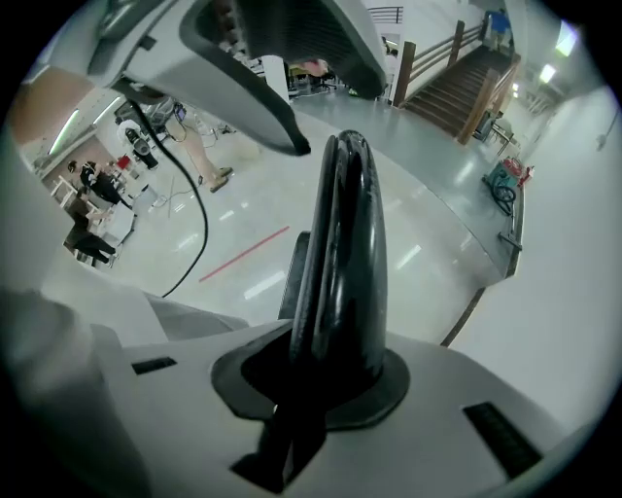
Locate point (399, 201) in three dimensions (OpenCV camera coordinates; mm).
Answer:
(811, -434, 1248)

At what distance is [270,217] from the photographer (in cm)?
126.9

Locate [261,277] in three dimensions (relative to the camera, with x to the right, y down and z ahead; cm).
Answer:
(-38.6, 22.2, 104.5)

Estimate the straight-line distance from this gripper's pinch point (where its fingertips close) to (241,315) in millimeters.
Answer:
1062

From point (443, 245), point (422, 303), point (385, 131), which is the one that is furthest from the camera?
point (385, 131)

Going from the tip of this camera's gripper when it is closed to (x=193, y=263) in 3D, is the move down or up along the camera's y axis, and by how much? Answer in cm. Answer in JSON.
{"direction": "down", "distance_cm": 8.8}

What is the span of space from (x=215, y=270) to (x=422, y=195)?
184.6cm

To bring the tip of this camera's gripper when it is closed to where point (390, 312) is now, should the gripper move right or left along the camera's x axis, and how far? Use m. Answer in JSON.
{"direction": "right", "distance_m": 0.523}

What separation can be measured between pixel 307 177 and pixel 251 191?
2.013 ft

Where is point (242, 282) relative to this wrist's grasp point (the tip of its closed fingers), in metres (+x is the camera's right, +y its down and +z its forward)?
(-0.535, 0.211, 0.929)

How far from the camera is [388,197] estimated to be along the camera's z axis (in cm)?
128.1

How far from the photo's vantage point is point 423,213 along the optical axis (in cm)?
112.1

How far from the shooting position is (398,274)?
0.99 m

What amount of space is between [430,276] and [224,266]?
5.349 ft

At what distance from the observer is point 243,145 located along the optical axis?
1537mm

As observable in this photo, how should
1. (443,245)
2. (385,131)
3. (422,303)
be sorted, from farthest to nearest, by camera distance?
1. (385,131)
2. (443,245)
3. (422,303)

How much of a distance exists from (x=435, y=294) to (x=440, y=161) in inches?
52.89

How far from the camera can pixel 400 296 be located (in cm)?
92.5

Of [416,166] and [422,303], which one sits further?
[416,166]

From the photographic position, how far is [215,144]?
83.48 inches

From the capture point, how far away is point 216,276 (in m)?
1.06

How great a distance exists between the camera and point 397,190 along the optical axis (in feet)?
4.12

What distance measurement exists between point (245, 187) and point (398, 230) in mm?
1594

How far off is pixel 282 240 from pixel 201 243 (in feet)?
2.68

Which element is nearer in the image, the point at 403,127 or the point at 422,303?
the point at 422,303

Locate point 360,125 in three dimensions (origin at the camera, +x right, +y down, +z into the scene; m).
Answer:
(0.556, -1.476, 1.443)

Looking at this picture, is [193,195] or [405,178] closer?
[405,178]
